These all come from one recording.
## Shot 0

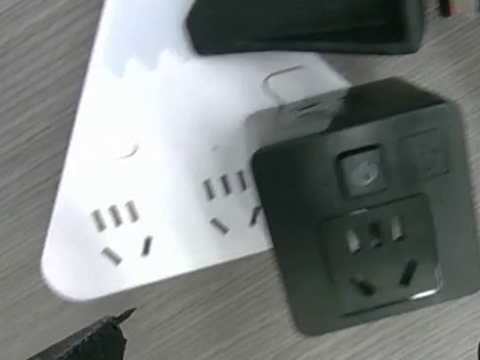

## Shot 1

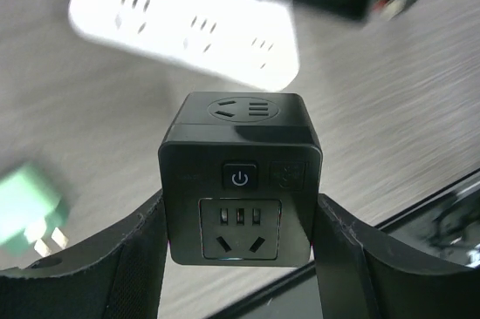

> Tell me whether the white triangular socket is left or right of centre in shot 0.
left
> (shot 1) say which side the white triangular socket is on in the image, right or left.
left
